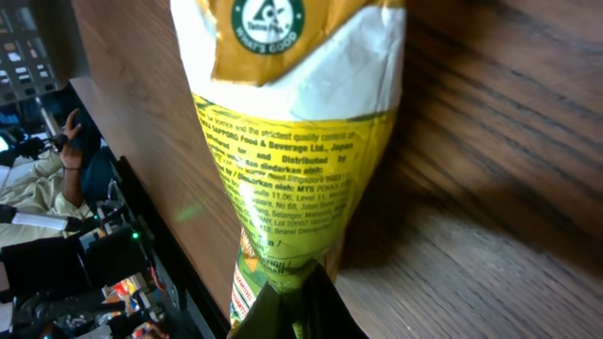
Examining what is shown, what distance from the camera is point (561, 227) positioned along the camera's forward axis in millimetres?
72

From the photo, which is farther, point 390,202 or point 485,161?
point 390,202

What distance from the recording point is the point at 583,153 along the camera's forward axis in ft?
0.211

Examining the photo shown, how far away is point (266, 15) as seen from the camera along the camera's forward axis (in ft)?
0.182

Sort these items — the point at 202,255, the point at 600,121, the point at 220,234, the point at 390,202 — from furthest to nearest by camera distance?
the point at 202,255, the point at 220,234, the point at 390,202, the point at 600,121

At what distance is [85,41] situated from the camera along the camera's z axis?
0.414 metres

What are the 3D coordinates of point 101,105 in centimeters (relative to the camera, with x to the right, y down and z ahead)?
(-31.8, -10.0, 48.8)

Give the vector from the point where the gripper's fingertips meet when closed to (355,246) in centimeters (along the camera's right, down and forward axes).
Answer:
(2.4, -0.1, 3.6)

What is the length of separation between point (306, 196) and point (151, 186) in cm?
39.0

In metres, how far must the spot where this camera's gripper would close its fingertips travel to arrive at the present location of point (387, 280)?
0.047

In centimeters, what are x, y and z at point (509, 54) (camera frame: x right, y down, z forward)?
(4.7, -2.6, 6.8)

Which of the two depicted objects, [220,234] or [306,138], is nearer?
[306,138]

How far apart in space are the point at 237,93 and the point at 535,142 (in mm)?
68

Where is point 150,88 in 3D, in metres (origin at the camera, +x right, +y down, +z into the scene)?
(-0.131, -0.070, 0.268)

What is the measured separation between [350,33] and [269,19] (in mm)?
15

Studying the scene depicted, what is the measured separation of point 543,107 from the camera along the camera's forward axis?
6.7 centimetres

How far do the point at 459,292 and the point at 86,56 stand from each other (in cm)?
53.9

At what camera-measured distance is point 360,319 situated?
5.77 inches

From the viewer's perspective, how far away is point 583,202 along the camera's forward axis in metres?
0.067

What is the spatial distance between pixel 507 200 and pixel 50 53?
0.540m

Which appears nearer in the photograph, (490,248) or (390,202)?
(490,248)

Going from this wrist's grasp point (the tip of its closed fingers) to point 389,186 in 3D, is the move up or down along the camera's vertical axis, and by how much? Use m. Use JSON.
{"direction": "up", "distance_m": 0.028}

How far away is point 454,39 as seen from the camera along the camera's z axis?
76 mm

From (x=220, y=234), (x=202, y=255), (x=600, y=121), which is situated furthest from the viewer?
(x=202, y=255)

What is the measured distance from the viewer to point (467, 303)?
98 mm

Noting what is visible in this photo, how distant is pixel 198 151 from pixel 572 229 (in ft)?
0.701

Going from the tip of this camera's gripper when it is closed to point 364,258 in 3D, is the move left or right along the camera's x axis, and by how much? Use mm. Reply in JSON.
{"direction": "right", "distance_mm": 28}
